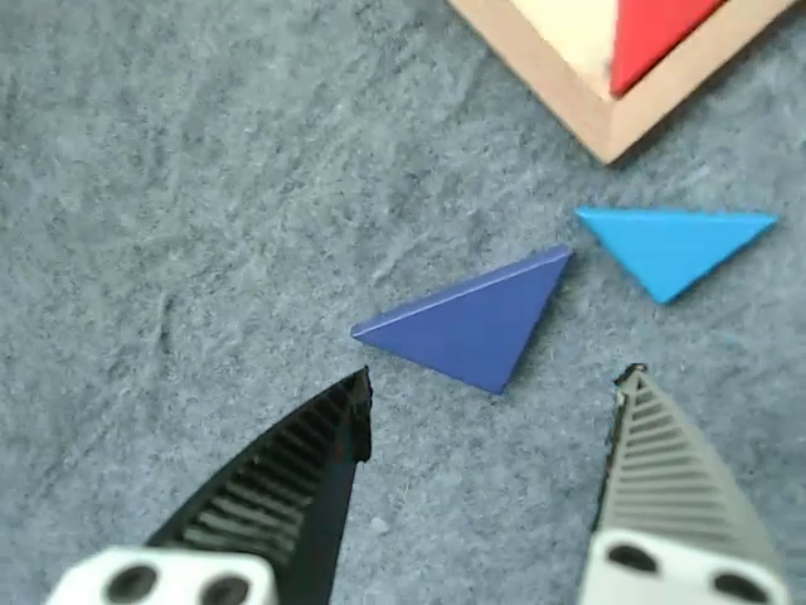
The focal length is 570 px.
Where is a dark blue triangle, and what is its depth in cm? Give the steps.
Location: (469, 330)
Opposite edges: (458, 283), (499, 392)
Span in the image = √((499 − 458)² + (392 − 283)²) = 116 px
Actual span ≈ 3.4 cm
Distance = focal length × actual span / span in the image = 570 × 3.4 / 116 = 16.7 cm
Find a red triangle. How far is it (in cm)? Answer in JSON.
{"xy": [650, 25], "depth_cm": 13.1}
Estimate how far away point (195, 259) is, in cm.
17.8
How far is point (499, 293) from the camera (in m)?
0.154
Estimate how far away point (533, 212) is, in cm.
15.6
